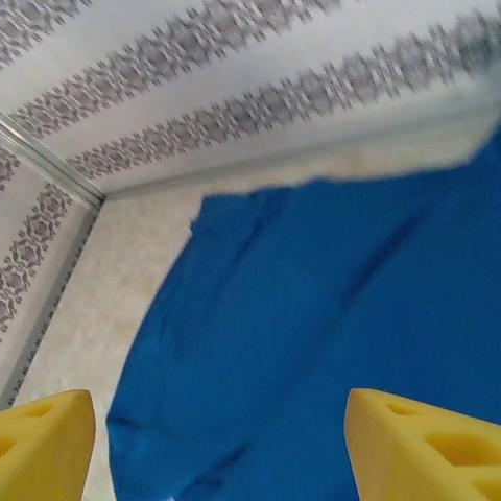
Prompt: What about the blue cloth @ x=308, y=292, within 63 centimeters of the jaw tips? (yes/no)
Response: Yes.

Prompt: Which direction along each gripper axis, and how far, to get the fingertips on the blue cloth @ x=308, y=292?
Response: Right: 10.3 centimeters; down: 16.7 centimeters; forward: 32.8 centimeters.

